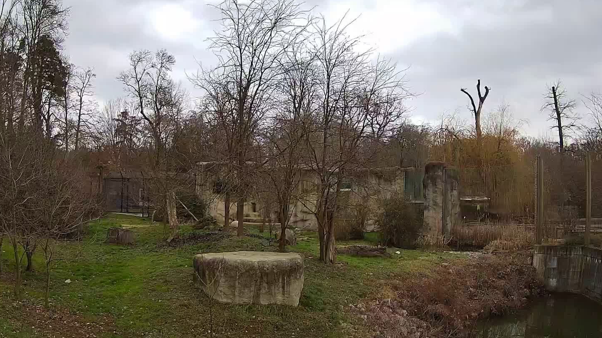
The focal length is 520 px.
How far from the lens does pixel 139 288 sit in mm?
9580

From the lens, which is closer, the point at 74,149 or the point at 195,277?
the point at 195,277

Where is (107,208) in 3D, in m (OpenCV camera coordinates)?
(-10.16, 2.07, 26.70)

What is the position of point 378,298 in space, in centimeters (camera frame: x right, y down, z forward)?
(160, 269, 1102)

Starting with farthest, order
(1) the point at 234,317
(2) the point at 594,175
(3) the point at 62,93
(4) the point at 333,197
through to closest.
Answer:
(3) the point at 62,93, (2) the point at 594,175, (4) the point at 333,197, (1) the point at 234,317

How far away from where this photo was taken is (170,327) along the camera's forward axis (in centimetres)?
803

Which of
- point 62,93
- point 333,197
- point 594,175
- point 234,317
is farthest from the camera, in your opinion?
point 62,93

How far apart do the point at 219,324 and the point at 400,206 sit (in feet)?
36.6

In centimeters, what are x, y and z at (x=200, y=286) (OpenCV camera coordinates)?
(-183, 214, 941)

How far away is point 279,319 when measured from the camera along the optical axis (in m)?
8.74

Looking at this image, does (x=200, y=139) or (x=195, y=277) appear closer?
(x=195, y=277)

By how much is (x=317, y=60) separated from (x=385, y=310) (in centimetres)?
588

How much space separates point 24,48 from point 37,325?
18398mm

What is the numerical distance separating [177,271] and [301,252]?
13.8 feet

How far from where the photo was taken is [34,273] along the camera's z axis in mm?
10162

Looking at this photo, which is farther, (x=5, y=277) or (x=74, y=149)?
(x=74, y=149)

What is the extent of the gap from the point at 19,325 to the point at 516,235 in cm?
1673

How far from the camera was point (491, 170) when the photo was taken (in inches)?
869

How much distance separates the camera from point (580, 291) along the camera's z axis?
624 inches

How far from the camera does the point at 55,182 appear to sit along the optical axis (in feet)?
34.3

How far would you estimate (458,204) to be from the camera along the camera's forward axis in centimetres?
2055

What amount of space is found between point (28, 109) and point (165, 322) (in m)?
16.2

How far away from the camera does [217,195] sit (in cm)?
1613
